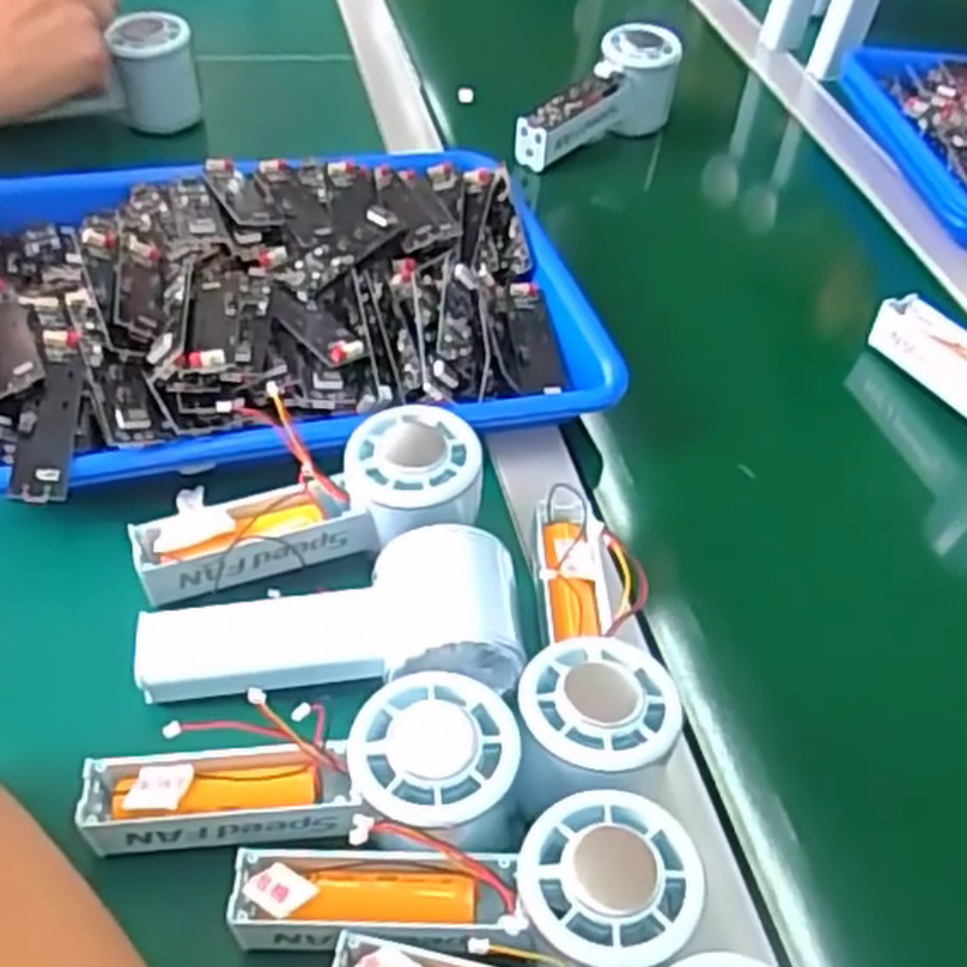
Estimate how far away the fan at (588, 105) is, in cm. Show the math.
Endpoints: (529, 172), (672, 30)
Actual span ≈ 14.6 cm
Span in pixels = √((672 − 529)² + (172 − 30)²) = 202 px
Focal length ≈ 1010 px
Distance from the camera = focal length × actual span / span in pixels = 1010 × 14.6 / 202 = 73.0 cm
